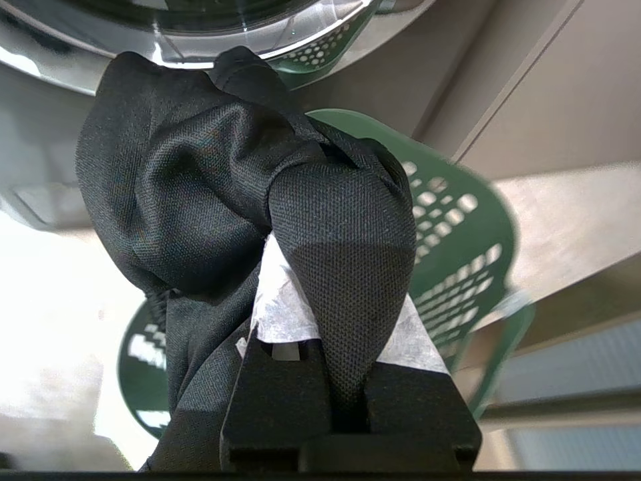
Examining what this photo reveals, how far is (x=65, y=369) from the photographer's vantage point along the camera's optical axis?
23.48 inches

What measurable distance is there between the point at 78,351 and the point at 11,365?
0.093 meters

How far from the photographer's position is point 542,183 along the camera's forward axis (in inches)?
34.40

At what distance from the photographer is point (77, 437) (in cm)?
56.4

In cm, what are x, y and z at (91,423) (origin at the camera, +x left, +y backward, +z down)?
(31.8, -57.4, 25.4)

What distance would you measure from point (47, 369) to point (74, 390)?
51mm

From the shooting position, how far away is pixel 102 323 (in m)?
0.632

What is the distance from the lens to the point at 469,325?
1.444 ft

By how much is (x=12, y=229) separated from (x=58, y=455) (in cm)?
36.2

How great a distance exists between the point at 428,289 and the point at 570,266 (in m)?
0.374

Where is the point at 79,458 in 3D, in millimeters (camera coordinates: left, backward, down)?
(323, -554, 293)

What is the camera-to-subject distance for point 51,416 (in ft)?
1.864

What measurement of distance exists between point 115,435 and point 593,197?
94.5 centimetres

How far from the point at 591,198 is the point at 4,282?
1062 millimetres

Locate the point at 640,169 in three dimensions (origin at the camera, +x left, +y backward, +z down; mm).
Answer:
(-661, -941, -147)

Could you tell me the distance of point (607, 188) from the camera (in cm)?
90.4

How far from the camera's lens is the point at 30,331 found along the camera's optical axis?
610mm

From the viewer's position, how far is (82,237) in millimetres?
682
